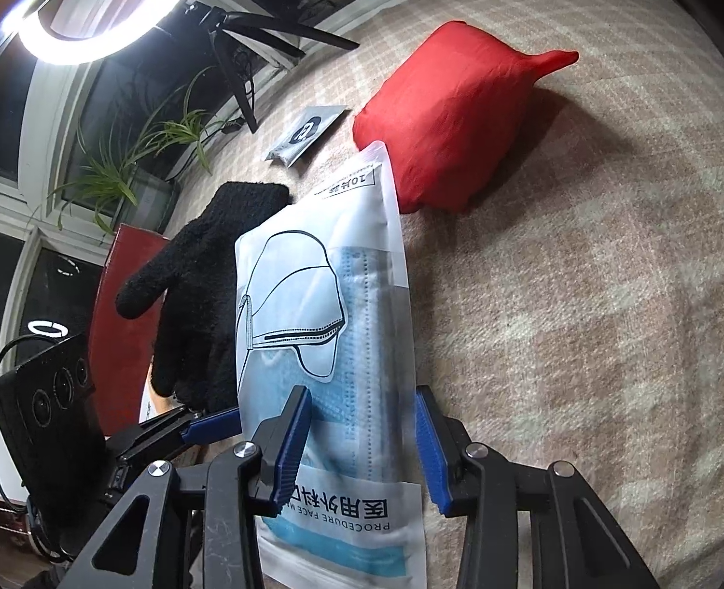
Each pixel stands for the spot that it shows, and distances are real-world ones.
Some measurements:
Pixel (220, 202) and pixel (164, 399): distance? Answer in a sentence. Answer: A string stretched from pixel (220, 202) to pixel (164, 399) would measure 177 mm.
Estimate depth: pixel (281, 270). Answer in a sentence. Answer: Pixel (281, 270) sits 149 mm from the camera.
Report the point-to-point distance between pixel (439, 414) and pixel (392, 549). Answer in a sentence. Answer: The 3D distance between pixel (439, 414) and pixel (392, 549) comes to 77 mm.
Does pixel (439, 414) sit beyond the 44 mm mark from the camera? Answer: Yes
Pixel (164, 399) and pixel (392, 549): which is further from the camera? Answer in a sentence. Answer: When pixel (164, 399) and pixel (392, 549) are compared by camera distance, the farther is pixel (164, 399).
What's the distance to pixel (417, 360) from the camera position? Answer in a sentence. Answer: Relative to the camera, pixel (417, 360) sits at a depth of 132 mm.
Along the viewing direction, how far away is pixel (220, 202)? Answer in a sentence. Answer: The range from the camera to pixel (220, 202) is 231 mm.
